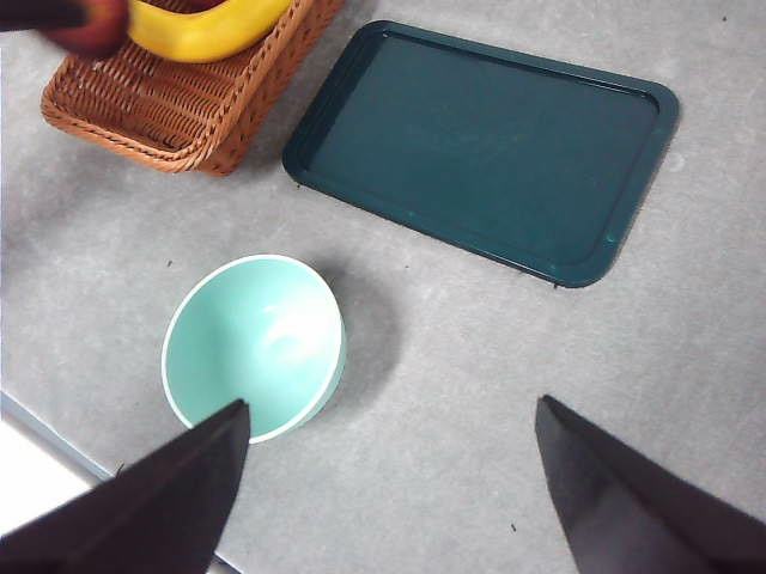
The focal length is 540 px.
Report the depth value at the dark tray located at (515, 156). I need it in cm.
39.3
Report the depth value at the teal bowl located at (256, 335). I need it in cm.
38.8
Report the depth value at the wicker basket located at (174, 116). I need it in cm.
48.1
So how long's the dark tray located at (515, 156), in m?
0.267
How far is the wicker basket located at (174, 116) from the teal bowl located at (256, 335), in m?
0.229
